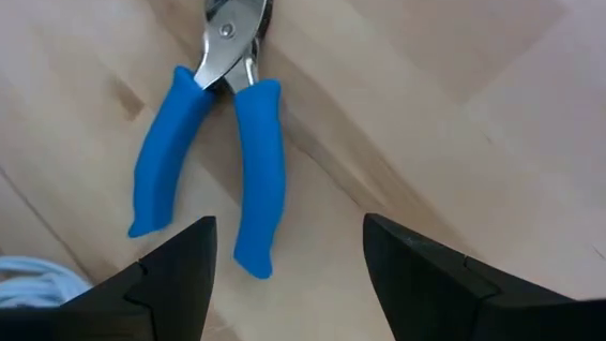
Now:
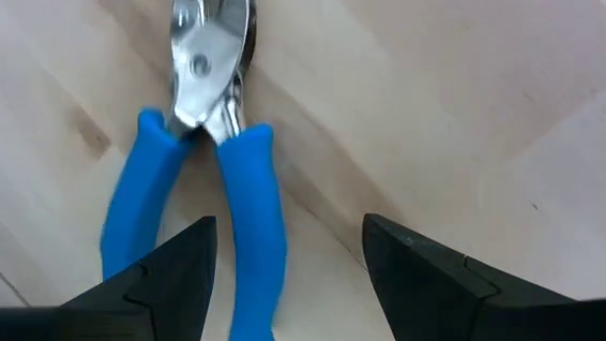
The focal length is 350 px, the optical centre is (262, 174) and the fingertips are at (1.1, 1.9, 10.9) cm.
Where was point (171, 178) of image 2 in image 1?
[195, 126]
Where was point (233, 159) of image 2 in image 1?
[247, 105]
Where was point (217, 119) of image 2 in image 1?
[237, 72]
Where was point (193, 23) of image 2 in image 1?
out of view
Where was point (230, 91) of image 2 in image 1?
[249, 51]
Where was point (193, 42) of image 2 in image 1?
[221, 14]
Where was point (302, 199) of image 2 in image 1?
[302, 145]
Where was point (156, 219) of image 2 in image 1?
[179, 163]
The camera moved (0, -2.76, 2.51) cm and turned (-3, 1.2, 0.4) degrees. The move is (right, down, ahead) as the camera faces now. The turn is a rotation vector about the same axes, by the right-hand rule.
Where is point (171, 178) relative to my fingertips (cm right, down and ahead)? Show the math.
Match in image 1: (195, 126)
Lens distortion: small
Without the rotation = (195, 126) rotated by (3, -1.2, -0.4) degrees = (186, 107)
Disparity in y = 107 - 178 = -71 px
Pixels from centre = 107 - 174 = -67 px
Depth = (focal length * move down - pixels from centre * move ahead) / disparity = (350 * (-2.76) - (-67) * 2.51) / (-71) = (-966 - (-168.17)) / (-71) = -797.83 / (-71) = 11.2 cm
Right of the camera = (x - centre x) * depth / focal length = (171 - 262) * 11.2 / 350 = -2.9 cm
Down from the camera = (y - centre y) * depth / focal length = (178 - 174) * 11.2 / 350 = 0.1 cm
Offset = (right, down, depth) - fingertips = (-2.9, 0.1, 11.2) - (1.1, 1.9, 10.9) = (-4.0, -1.8, 0.3) cm
Between the fingers? maybe
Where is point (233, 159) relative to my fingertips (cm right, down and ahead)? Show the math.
Match in image 1: (247, 105)
Lens distortion: small
Without the rotation = (247, 105) rotated by (3, -1.2, -0.4) degrees = (239, 86)
Disparity in y = 86 - 159 = -73 px
Pixels from centre = 86 - 174 = -88 px
Depth = (focal length * move down - pixels from centre * move ahead) / disparity = (350 * (-2.76) - (-88) * 2.51) / (-73) = (-966 - (-220.88)) / (-73) = -745.12 / (-73) = 10.2 cm
Right of the camera = (x - centre x) * depth / focal length = (233 - 262) * 10.2 / 350 = -0.8 cm
Down from the camera = (y - centre y) * depth / focal length = (159 - 174) * 10.2 / 350 = -0.4 cm
Offset = (right, down, depth) - fingertips = (-0.8, -0.4, 10.2) - (1.1, 1.9, 10.9) = (-1.9, -2.3, -0.7) cm
Between the fingers? no
